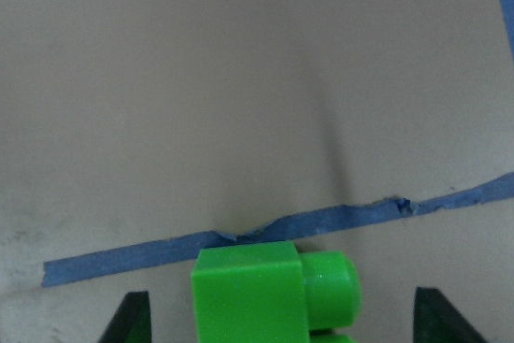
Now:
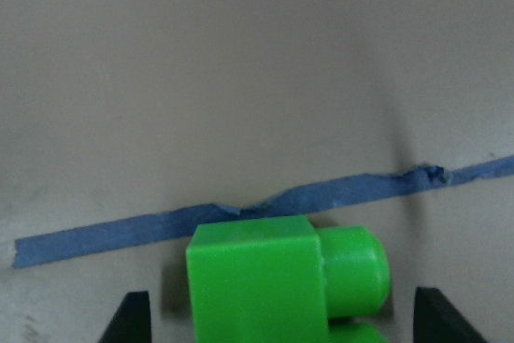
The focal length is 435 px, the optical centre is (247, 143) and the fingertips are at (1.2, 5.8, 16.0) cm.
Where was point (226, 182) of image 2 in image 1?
[224, 213]
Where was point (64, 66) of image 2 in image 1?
[84, 114]
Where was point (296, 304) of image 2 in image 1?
[282, 318]
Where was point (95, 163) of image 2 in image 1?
[112, 196]
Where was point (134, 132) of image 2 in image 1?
[145, 170]
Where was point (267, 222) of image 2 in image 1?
[259, 247]
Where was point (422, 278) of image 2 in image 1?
[392, 295]
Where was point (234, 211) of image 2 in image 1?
[231, 238]
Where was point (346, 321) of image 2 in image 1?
[325, 332]
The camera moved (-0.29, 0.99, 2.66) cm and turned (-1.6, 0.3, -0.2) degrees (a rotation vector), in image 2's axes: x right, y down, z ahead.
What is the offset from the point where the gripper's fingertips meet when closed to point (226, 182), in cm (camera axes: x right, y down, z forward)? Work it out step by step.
Match in image 1: (224, 213)
Lens distortion: small
With the camera's turn undone = (224, 213) rotated by (1.6, -0.3, 0.2) degrees = (222, 201)
Shift in y = 201 − 182 = 19 px
Pixels from centre = 201 − 143 = 58 px
Depth = (focal length × move down − pixels from centre × move ahead) / shift = (435 × 0.99 − 58 × 2.66) / 19 = (430.65 − 154.28) / 19 = 276.37 / 19 = 14.5 cm
Right of the camera = (x − centre x) × depth / focal length = (226 − 247) × 14.5 / 435 = -0.7 cm
Down from the camera = (y − centre y) × depth / focal length = (182 − 143) × 14.5 / 435 = 1.3 cm
Offset = (right, down, depth) − fingertips = (-0.7, 1.3, 14.5) − (1.2, 5.8, 16.0) = (-1.9, -4.5, -1.5) cm
If I closed now, would that point be between the fingertips? no
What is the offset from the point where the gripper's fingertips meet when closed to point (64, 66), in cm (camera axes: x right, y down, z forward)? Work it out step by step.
Match in image 1: (84, 114)
Lens distortion: small
With the camera's turn undone = (84, 114) rotated by (1.6, -0.3, 0.2) degrees = (81, 101)
Shift in y = 101 − 66 = 35 px
Pixels from centre = 101 − 143 = -42 px
Depth = (focal length × move down − pixels from centre × move ahead) / shift = (435 × 0.99 − (-42) × 2.66) / 35 = (430.65 − (-111.72)) / 35 = 542.37 / 35 = 15.5 cm
Right of the camera = (x − centre x) × depth / focal length = (64 − 247) × 15.5 / 435 = -6.5 cm
Down from the camera = (y − centre y) × depth / focal length = (66 − 143) × 15.5 / 435 = -2.7 cm
Offset = (right, down, depth) − fingertips = (-6.5, -2.7, 15.5) − (1.2, 5.8, 16.0) = (-7.7, -8.5, -0.5) cm
If I closed now, would that point be between the fingertips? no
